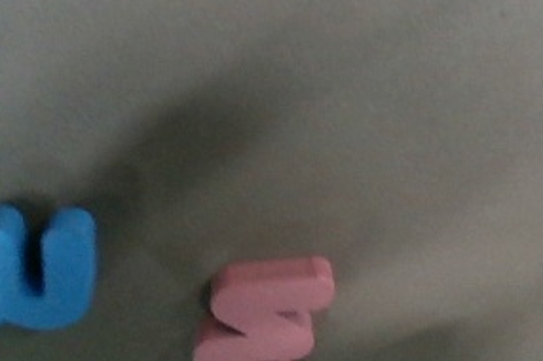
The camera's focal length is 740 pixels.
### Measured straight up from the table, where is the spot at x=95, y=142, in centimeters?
Its height is 0.0 cm.

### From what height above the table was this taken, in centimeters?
It's 13.0 cm up.

